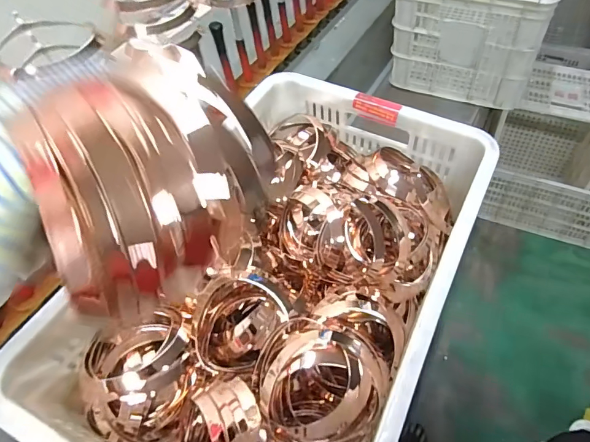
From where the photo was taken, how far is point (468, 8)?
824 millimetres

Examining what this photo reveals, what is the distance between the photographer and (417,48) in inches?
37.38

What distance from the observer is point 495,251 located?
1563mm

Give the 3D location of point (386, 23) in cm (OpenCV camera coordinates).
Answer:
(22.7, -48.4, 97.1)

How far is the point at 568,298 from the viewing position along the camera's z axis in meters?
1.348

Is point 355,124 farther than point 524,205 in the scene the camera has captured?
No

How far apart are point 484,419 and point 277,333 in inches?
40.62

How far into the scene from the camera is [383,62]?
40.99 inches

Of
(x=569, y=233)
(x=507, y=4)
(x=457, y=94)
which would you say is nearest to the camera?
(x=507, y=4)

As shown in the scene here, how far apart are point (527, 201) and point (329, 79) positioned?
989 mm

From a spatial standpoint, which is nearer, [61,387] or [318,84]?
[61,387]

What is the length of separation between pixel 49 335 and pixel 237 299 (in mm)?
181

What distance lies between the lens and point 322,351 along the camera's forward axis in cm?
46.0

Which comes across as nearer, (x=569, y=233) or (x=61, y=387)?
(x=61, y=387)

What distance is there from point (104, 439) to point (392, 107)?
0.517 m

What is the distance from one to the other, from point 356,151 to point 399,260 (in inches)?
9.96

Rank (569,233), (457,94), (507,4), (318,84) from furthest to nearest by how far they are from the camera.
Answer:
(569,233), (457,94), (507,4), (318,84)

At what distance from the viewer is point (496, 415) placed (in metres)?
1.175

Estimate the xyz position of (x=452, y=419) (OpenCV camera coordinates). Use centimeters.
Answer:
(46.9, 58.2, 120.2)

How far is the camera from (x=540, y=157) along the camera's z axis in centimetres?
156.0

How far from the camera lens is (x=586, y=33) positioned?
174.5 cm

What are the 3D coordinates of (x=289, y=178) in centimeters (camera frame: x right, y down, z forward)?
(-0.4, -5.7, 54.6)

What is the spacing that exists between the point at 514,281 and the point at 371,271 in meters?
1.267
